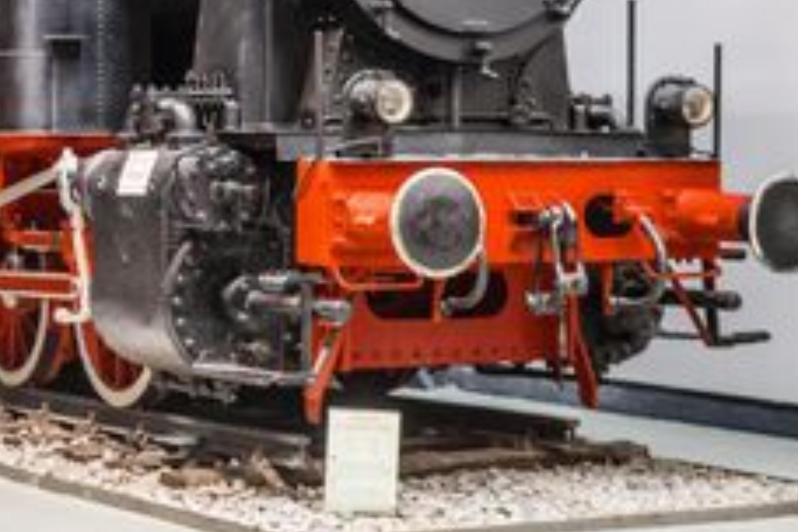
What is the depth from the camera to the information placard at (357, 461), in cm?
663.7
